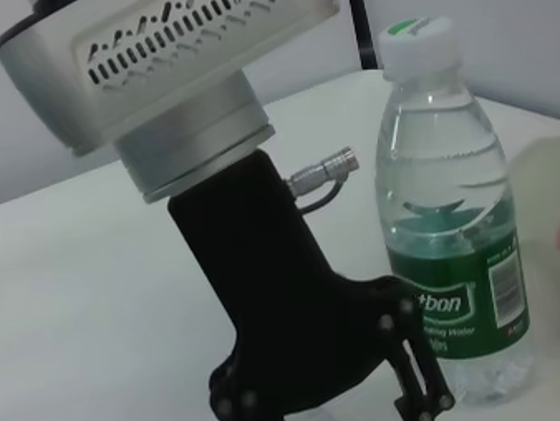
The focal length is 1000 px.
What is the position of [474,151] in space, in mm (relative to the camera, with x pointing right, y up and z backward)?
(83, 25, -436)

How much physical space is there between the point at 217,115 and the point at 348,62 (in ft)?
2.280

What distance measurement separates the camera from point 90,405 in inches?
21.82

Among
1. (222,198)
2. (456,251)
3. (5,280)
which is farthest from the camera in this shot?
(5,280)

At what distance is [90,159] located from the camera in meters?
0.949

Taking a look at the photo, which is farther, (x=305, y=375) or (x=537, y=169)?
(x=537, y=169)

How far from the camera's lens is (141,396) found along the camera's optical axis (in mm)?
550

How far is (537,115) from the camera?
2.616 feet

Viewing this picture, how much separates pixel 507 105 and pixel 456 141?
442 millimetres

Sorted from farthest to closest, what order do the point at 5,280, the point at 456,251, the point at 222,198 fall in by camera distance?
the point at 5,280
the point at 456,251
the point at 222,198

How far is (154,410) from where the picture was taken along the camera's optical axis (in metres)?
0.535

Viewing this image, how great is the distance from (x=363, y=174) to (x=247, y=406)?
16.46 inches

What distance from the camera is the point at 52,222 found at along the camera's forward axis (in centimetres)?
82.6

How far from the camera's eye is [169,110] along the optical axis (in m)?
0.336

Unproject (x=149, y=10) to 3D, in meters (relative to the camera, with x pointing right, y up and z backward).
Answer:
(-0.039, 0.060, -0.302)

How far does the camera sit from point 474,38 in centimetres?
86.1

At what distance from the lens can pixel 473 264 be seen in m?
0.442

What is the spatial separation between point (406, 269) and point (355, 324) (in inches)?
3.60

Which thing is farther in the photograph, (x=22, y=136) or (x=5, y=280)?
(x=22, y=136)

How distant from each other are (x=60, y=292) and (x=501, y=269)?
357 millimetres

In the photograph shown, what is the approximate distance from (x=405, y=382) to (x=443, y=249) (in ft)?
0.249

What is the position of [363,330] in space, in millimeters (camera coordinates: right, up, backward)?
(31, -44, -371)

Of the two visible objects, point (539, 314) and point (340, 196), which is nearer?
point (539, 314)
